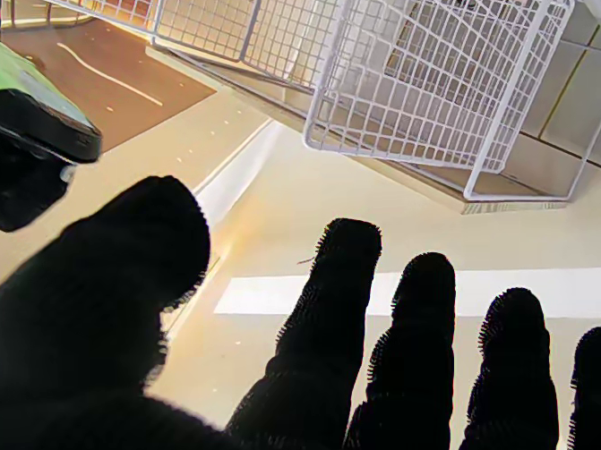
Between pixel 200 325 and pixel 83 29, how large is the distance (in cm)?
69.5

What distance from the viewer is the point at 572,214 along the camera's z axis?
462mm

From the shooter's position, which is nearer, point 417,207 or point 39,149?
point 39,149

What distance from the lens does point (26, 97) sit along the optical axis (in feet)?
0.977

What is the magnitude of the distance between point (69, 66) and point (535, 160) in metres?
1.001

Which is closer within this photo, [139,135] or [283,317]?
[283,317]

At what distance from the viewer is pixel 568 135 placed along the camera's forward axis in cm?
47.1

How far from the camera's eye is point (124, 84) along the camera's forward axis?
103.1 centimetres

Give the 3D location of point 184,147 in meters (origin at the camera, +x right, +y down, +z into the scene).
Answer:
(-0.195, -0.137, 0.916)

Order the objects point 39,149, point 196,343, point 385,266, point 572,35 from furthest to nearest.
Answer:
point 196,343, point 385,266, point 572,35, point 39,149

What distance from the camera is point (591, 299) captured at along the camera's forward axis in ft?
1.455

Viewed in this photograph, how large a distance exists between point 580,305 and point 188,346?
0.585 metres

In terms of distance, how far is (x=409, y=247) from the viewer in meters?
0.577

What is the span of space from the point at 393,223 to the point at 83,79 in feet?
2.641

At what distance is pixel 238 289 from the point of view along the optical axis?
75.6 centimetres

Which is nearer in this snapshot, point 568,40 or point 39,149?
point 39,149

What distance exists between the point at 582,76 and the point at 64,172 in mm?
471

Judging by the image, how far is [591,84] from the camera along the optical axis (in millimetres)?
462

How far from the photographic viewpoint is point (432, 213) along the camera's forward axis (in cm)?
56.4

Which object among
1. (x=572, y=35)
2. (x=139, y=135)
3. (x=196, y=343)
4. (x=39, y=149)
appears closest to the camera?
(x=39, y=149)

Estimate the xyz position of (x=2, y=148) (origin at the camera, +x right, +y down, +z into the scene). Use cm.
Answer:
(-17.4, -4.6, 33.0)

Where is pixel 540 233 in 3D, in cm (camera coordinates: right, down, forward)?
(25.2, 0.9, 48.0)

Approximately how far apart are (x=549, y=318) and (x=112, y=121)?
89.9cm
